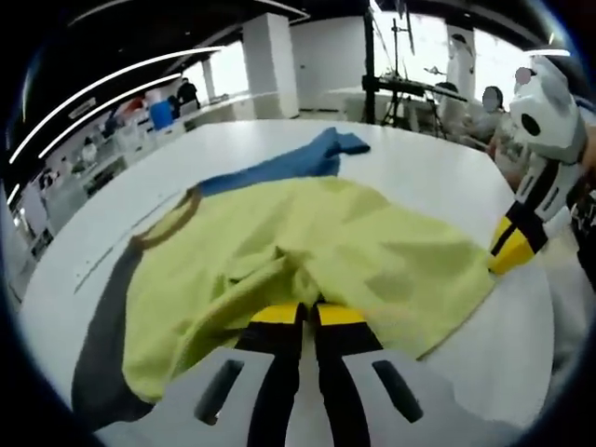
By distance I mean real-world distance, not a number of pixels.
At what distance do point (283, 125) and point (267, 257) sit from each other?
1.634ft

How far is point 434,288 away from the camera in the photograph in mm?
123

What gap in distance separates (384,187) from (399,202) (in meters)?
0.035

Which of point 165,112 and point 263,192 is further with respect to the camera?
point 165,112

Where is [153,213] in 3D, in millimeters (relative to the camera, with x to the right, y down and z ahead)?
(-247, -8, 250)

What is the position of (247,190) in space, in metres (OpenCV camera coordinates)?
(-0.078, -0.037, 0.253)

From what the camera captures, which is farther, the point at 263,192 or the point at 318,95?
the point at 318,95

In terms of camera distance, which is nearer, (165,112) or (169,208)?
(169,208)

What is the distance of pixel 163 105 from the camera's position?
1.577m

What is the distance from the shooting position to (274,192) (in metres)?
0.241

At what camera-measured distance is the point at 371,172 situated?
270 millimetres

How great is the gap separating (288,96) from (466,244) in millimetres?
4389

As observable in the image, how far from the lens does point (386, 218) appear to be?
0.616 ft

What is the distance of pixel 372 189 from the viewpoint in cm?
22.6

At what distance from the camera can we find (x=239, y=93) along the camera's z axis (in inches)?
163.19

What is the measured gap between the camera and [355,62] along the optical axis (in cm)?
329.3

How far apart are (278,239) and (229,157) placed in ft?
0.918

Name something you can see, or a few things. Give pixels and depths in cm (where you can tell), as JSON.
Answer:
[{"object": "yellow-green shirt", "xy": [307, 242], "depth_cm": 16.7}, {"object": "white table", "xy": [438, 177], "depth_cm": 25.1}, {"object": "blue sleeve", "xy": [289, 165], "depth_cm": 29.9}, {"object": "dark grey sleeve", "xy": [102, 321]}, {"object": "tripod stand", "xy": [372, 56], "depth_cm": 48.7}, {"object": "brown collar", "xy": [169, 220], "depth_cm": 22.0}]
